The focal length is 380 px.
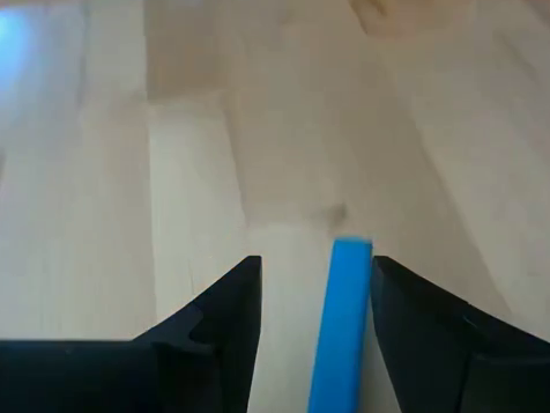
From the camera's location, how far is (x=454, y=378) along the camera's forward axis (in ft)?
0.206

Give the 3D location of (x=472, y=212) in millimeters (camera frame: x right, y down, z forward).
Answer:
(87, 3, 165)

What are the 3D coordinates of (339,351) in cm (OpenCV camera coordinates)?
(2.1, 4.8, 12.4)

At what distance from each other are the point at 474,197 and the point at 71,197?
20.6cm

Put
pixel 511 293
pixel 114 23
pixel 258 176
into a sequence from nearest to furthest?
pixel 511 293
pixel 258 176
pixel 114 23

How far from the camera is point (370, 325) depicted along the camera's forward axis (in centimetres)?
14.9

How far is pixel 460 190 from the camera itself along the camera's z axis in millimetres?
171

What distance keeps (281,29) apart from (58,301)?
20.6 cm

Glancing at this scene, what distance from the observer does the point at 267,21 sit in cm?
25.2

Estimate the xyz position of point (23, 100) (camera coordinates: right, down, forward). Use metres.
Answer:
(-0.172, -0.073, 0.253)

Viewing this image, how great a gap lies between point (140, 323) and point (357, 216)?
0.356 ft

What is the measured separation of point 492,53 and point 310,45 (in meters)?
0.104

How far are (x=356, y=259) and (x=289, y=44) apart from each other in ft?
0.517

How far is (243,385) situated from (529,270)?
0.132m

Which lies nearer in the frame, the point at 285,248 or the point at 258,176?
the point at 285,248

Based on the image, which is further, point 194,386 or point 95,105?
point 95,105

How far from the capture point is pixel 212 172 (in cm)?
19.8

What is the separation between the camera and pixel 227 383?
0.063 m

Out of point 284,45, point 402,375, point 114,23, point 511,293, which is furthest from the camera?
point 114,23

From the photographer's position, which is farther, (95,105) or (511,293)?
(95,105)

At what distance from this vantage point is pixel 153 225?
0.188 m

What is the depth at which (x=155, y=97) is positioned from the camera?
0.233 metres

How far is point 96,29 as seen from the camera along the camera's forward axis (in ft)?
0.919
